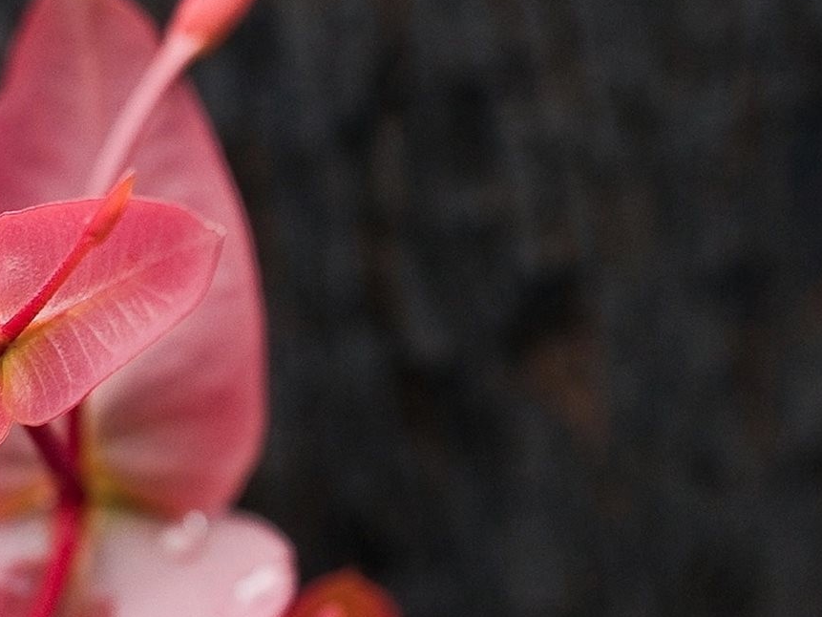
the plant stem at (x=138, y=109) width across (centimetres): 0.2
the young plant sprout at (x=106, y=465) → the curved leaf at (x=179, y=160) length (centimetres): 2.6
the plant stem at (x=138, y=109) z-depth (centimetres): 18.5
